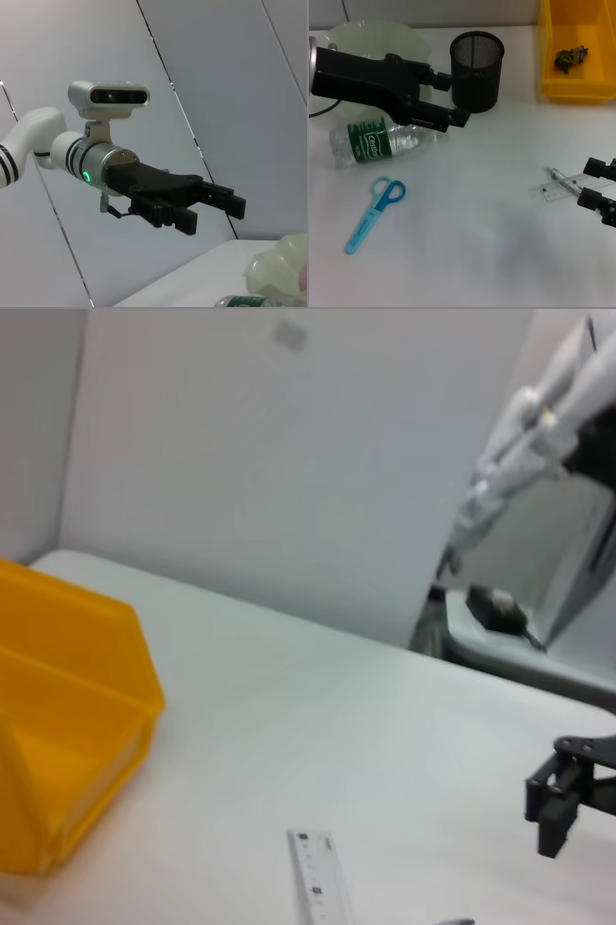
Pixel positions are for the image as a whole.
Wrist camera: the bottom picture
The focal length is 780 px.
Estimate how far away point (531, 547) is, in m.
2.495
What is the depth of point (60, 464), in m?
0.821
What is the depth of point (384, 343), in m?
0.717
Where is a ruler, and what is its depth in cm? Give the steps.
Location: (321, 879)
Opposite edges: (294, 880), (341, 873)
Span in the image = √((341 - 294)² + (880 - 873)²) = 48 px
True span ≈ 3.0 cm
Distance from the camera = focal length · true span / span in the image = 780 · 3.0 / 48 = 48.8 cm
